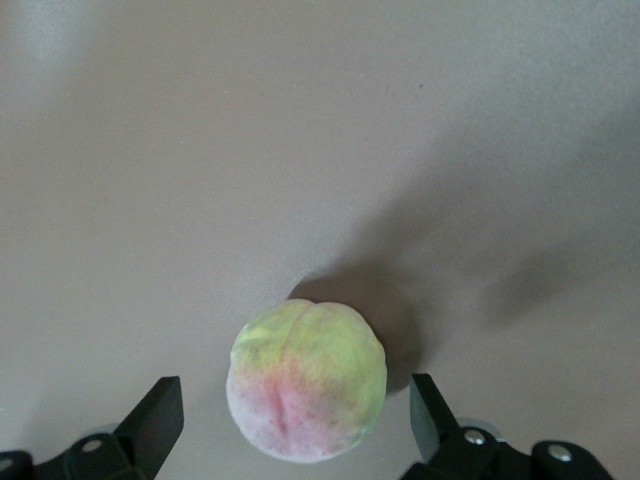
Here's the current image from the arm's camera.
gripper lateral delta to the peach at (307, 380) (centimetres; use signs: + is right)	+0.4
